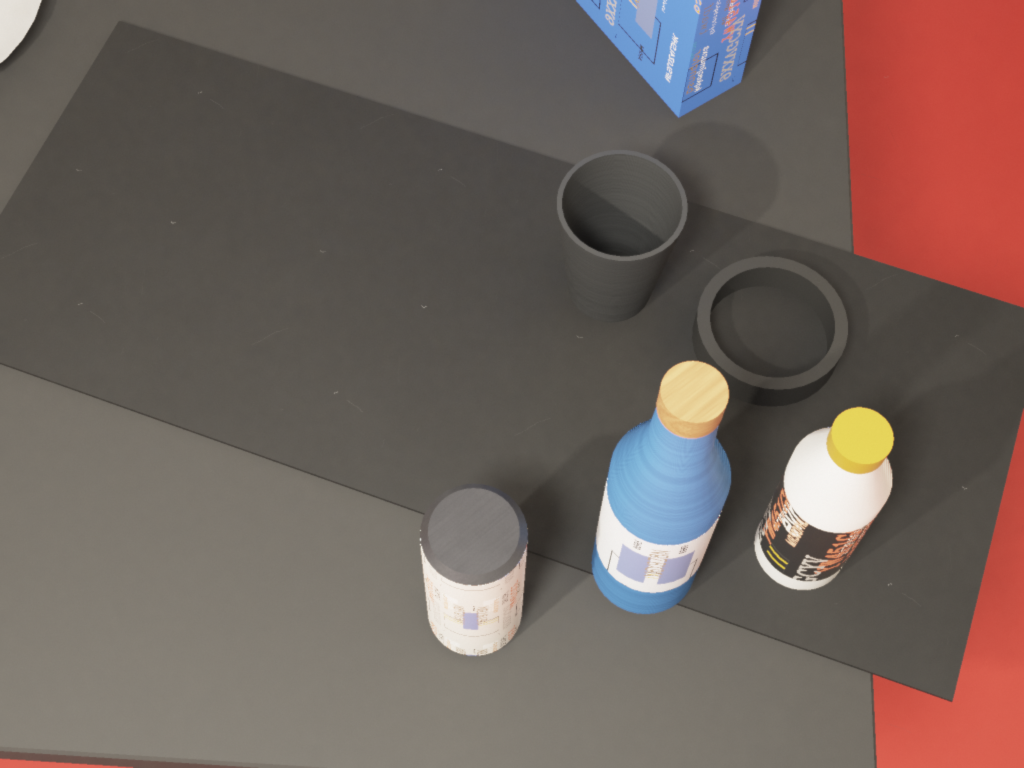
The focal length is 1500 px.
Prompt: For my depth test, please say which of pixel <725, 73> and pixel <478, 619> is the farther object.
Response: Between pixel <725, 73> and pixel <478, 619>, the object deeper in the scene is pixel <725, 73>.

Prompt: Compute the depth of the bottle at <826, 500> in camera coordinates. In m, please.
Response: Measured from the camera, the bottle at <826, 500> is 0.756 m away.

Prompt: Can you tell how far the can at <474, 567> is from the camera, in m?
Response: In camera coordinates, the can at <474, 567> has a depth of 0.727 m.

Prompt: How long would a straight line from the cup at <618, 223> to the can at <474, 567> be, in m?
Response: The estimated distance from the can at <474, 567> to the cup at <618, 223> is 0.290 m.

